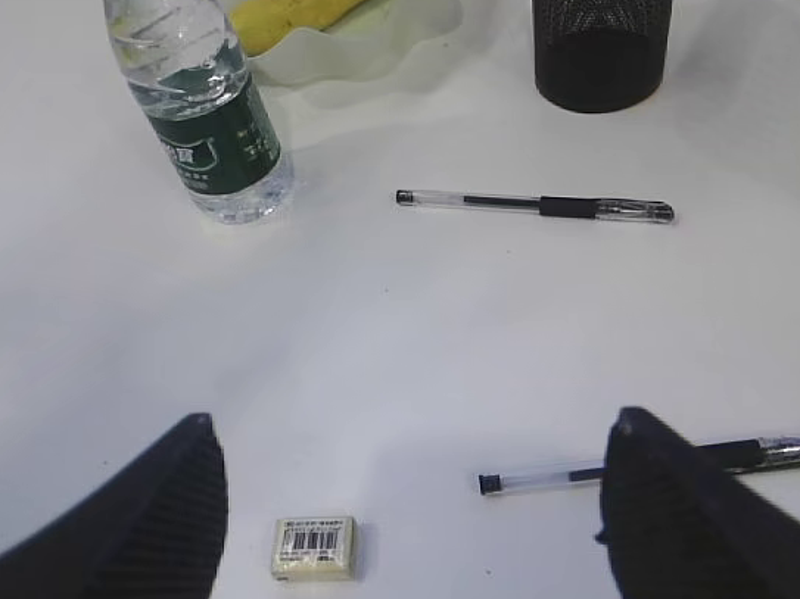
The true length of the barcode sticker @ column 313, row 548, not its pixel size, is 3.3 centimetres.
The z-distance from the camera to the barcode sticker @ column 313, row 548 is 28.7 centimetres.
